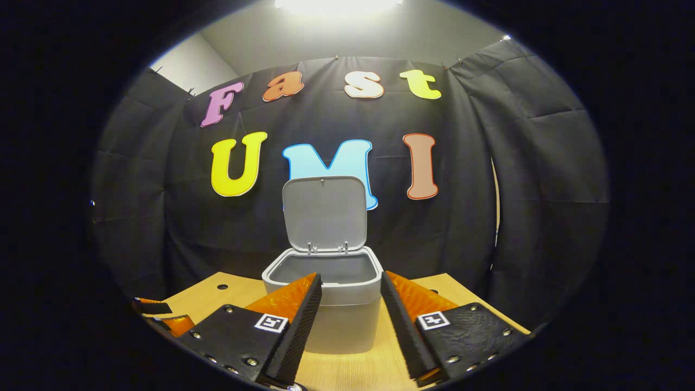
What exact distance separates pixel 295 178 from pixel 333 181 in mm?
85

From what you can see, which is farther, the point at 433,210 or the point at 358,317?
the point at 433,210

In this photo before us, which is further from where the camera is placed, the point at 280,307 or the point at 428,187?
the point at 428,187

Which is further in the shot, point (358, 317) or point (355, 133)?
point (355, 133)

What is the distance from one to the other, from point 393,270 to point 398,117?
72.7 cm

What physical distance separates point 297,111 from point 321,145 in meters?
0.224

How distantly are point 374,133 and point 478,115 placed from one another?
0.536 m

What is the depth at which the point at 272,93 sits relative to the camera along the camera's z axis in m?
0.617

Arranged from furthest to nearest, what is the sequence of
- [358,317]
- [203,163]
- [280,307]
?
[203,163] → [358,317] → [280,307]

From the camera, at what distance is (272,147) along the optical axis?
2.008 feet

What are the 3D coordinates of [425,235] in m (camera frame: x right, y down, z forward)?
(0.319, 0.164, 0.664)

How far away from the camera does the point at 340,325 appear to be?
0.739ft

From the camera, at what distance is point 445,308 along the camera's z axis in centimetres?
7.4

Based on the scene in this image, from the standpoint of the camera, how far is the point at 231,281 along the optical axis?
60.3 centimetres

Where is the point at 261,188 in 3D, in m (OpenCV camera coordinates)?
(-0.345, -0.059, 0.617)

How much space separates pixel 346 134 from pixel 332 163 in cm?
14.0

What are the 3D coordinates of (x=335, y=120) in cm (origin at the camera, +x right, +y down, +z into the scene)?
(-5.4, -35.8, 61.2)

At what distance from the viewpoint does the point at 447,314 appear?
6.1 centimetres

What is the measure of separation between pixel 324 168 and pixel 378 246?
1.278 feet

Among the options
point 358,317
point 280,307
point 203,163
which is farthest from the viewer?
point 203,163

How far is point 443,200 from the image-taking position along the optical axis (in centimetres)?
65.0

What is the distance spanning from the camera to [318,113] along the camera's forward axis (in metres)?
0.613

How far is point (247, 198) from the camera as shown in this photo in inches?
24.37
